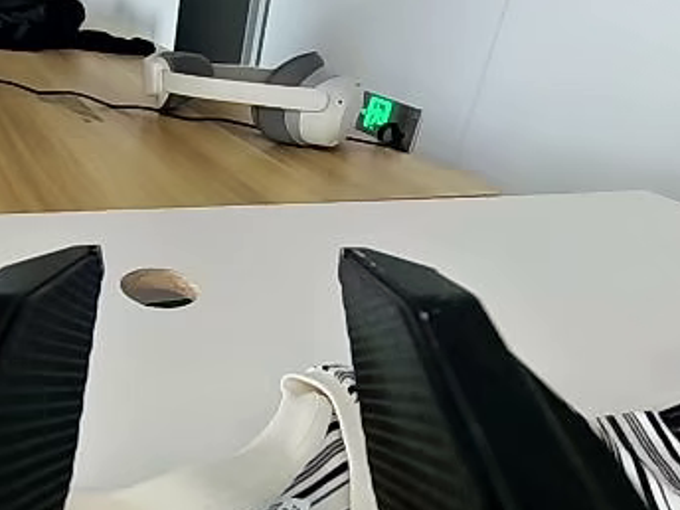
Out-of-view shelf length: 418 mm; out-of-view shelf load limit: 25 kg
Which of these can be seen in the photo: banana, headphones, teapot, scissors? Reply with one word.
Headphones
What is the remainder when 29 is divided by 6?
The remainder is 5, because 6 times 4 is 24 and 29 minus 24 is 5.
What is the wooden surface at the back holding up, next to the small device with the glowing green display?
A pair of white and grey headphones is on the wooden surface, next to the device.
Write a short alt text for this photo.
Gripper over striped fabric on a white table
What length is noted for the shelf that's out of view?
418 mm
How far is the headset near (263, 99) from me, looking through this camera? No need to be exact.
30 in
